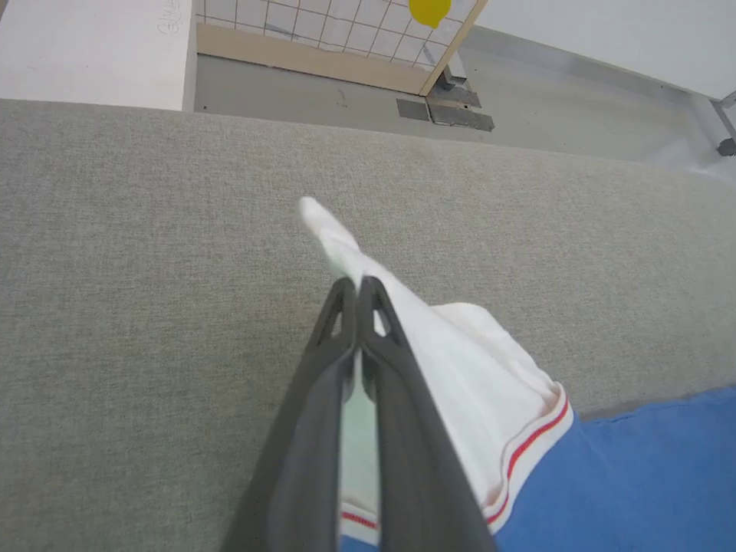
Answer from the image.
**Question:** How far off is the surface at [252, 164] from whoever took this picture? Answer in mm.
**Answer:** ~203 mm

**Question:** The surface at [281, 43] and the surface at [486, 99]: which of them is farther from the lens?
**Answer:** The surface at [486, 99]

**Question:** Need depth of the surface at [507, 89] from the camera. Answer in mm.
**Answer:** ~950 mm

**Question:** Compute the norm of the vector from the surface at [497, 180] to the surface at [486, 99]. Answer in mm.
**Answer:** ~757 mm

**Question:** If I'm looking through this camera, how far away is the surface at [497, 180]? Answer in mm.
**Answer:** ~273 mm

